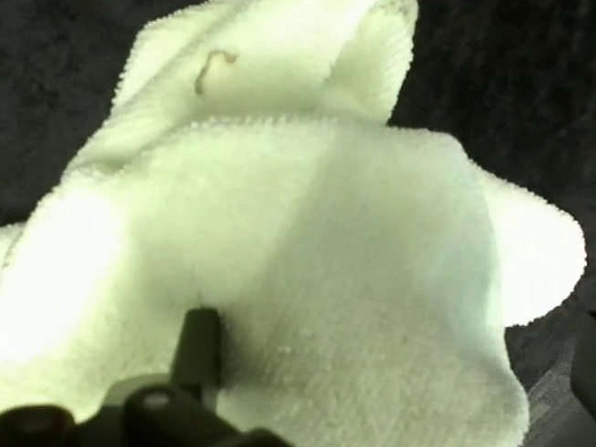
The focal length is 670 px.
What's the z-distance of the spot at (437, 33) from the camera? Round it. Answer: About 8 inches
What is the depth value of the spot at (593, 365)? Round it. Answer: About 6 inches
How far away from the viewer does the spot at (352, 356) sit? Round it. Answer: About 6 inches
Tell me the distance from the viewpoint to the spot at (45, 262). Round it. Answer: About 6 inches
